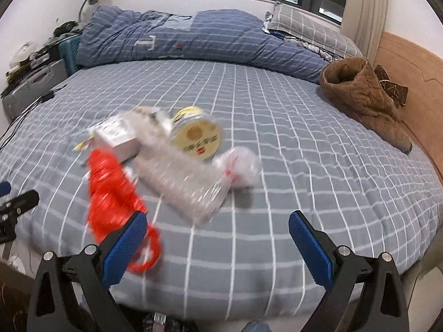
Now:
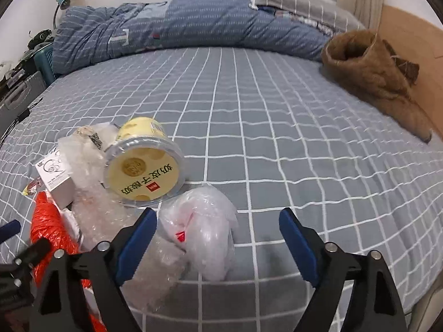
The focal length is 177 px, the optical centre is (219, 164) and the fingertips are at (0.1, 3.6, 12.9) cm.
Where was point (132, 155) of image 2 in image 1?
[197, 125]
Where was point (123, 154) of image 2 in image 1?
[191, 123]
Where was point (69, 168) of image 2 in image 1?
[131, 132]
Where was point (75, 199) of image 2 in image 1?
[139, 153]
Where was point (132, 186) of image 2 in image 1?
[188, 147]
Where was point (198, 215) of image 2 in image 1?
[239, 159]
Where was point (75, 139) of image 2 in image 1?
[135, 115]
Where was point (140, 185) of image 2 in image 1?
[194, 148]
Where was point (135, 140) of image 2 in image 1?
[201, 116]
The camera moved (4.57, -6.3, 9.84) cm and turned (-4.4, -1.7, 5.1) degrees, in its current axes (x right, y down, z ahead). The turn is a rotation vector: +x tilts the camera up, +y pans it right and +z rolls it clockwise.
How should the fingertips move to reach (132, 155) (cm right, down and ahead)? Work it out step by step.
In image 1: (197, 125)
Lens distortion: too large to triangulate
Estimated depth ≈ 14.1 cm
Right of the camera ≈ -7.5 cm
Down from the camera ≈ -0.8 cm
Offset = (right, down, depth) − fingertips = (-7.5, -0.8, 14.1) − (0.1, 3.6, 12.9) = (-7.6, -4.4, 1.2) cm
If I closed now, would that point be between the fingertips? no
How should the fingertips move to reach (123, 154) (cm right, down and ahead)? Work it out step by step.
In image 1: (191, 123)
Lens distortion: too large to triangulate
Estimated depth ≈ 13.6 cm
Right of the camera ≈ -8.2 cm
Down from the camera ≈ -0.9 cm
Offset = (right, down, depth) − fingertips = (-8.2, -0.9, 13.6) − (0.1, 3.6, 12.9) = (-8.3, -4.5, 0.7) cm
If I closed now, would that point be between the fingertips? no
